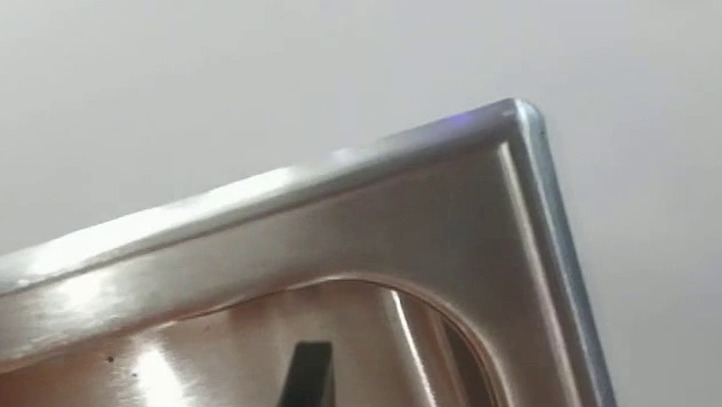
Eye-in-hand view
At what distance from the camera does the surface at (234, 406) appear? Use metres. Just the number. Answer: 0.266
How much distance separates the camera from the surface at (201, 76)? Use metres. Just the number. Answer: 0.239
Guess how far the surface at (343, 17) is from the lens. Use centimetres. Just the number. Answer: 23.1
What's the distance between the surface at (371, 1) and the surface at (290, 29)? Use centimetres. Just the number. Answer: 2.3
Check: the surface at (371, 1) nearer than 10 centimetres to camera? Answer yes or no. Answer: no
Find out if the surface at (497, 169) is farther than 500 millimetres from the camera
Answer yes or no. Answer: no
